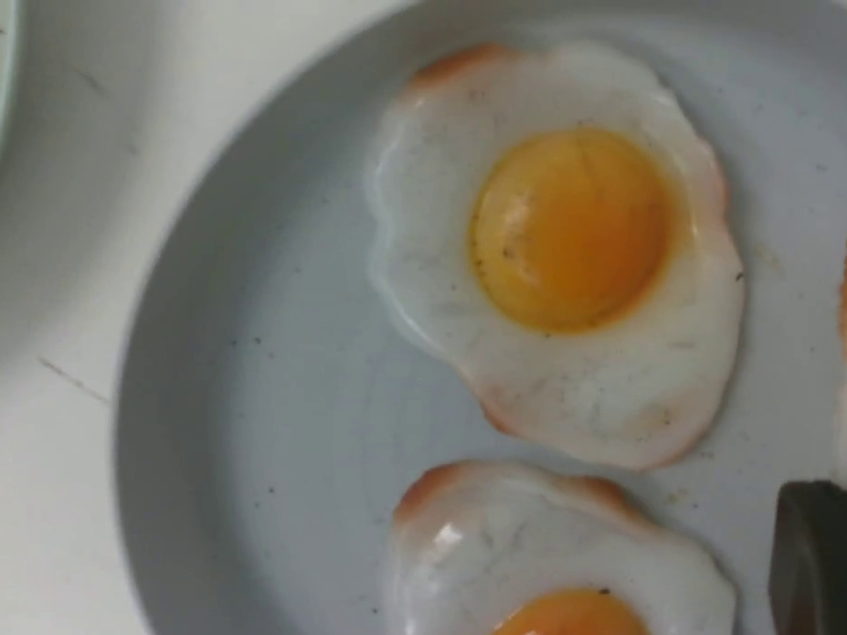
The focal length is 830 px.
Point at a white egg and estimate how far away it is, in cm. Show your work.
Location: (514, 533)
Opposite edges: (388, 559), (712, 559)
Size in the image = 712 − 388 = 324 px
Physical size ≈ 7.1 cm
Depth = focal length × physical size / size in the image = 830 × 7.1 / 324 = 18.2 cm
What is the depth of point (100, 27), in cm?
15.3
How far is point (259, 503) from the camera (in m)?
0.17
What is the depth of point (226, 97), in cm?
15.8
